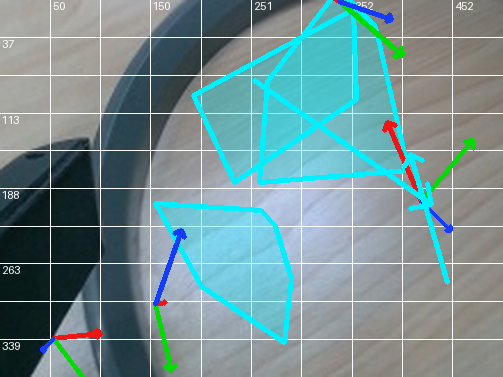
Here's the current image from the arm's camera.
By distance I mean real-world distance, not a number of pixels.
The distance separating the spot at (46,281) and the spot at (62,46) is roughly 13.8 cm.
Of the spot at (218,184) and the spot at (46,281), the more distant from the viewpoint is the spot at (218,184).
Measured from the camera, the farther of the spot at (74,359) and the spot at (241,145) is the spot at (241,145).
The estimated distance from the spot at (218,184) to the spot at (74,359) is 6.9 cm.
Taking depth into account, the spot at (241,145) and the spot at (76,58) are 7.2 cm apart.
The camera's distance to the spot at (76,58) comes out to 19.0 cm.
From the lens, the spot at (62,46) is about 19.2 cm away.
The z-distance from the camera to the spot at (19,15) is 19.7 cm.
